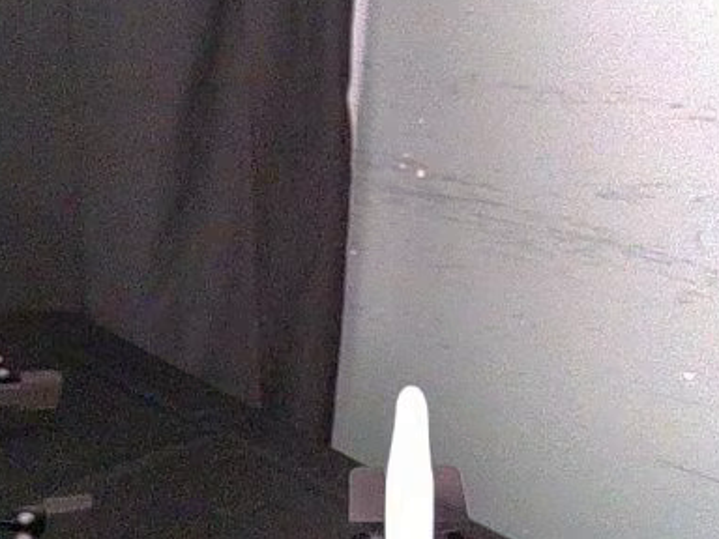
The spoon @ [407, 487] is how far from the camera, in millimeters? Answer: About 147 millimeters
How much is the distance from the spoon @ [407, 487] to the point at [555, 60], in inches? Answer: About 25.6 inches
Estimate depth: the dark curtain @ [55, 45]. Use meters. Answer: About 0.710 meters
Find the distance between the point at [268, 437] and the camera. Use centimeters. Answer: About 57.8 centimeters
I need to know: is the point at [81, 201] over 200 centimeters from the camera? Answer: No
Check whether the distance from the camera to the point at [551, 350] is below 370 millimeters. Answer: No
